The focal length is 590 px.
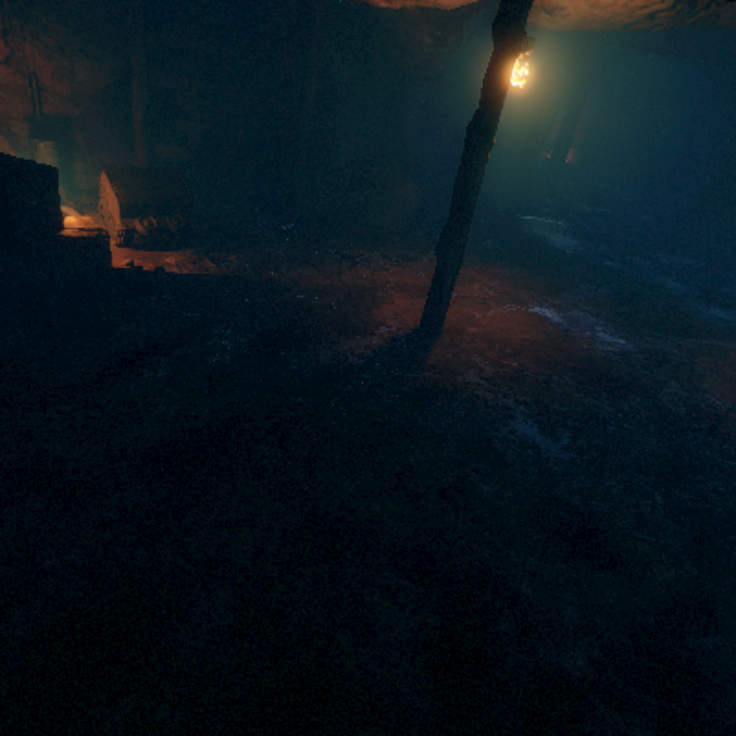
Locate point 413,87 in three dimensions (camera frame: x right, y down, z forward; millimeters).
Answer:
(1032, -6537, 15207)

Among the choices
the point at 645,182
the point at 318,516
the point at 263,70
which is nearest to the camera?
the point at 318,516

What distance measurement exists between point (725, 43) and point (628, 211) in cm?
712

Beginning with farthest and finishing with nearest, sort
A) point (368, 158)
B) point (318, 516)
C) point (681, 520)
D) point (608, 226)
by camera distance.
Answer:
point (608, 226)
point (368, 158)
point (681, 520)
point (318, 516)

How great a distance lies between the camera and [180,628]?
4.40 metres

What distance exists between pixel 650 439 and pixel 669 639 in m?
3.62

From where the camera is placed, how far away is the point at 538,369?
9762 millimetres

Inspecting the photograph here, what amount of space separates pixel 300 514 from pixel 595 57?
1950 centimetres

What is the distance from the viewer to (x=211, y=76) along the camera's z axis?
14.7 meters

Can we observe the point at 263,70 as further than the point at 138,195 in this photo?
Yes

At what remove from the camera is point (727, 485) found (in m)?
7.63

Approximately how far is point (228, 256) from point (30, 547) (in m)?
7.86

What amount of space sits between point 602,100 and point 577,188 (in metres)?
4.18

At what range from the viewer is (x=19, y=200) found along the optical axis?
325 inches

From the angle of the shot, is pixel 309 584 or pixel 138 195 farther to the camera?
pixel 138 195

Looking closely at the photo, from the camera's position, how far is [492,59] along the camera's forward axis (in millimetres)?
8606

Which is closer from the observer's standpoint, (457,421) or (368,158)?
(457,421)

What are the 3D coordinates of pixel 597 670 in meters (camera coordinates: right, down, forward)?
(1.92, 2.54, 4.72)

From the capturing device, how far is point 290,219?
571 inches

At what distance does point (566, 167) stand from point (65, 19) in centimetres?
1997

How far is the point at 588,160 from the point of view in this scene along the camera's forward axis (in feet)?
88.6

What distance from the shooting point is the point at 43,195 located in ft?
28.3

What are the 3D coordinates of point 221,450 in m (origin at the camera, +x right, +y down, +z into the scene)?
(-1.67, 0.96, 6.51)
